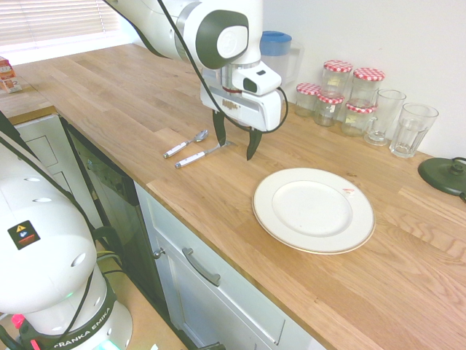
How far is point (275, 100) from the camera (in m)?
0.539
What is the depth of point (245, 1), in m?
0.450
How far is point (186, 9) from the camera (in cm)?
42.4
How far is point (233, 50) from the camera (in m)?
0.446
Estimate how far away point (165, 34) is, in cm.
44.8
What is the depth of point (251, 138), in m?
0.614
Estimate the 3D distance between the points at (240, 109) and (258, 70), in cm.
8.6
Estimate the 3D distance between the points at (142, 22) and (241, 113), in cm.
24.0
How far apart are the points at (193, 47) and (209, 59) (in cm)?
2.9
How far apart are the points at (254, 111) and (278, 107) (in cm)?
4.7
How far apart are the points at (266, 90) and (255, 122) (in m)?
0.076
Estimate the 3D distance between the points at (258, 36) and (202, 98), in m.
0.200
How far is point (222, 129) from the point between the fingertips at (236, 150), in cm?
6.0
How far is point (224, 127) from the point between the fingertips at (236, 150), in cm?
6.2
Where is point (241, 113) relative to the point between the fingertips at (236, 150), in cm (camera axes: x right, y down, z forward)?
0.9, -6.8, -9.7
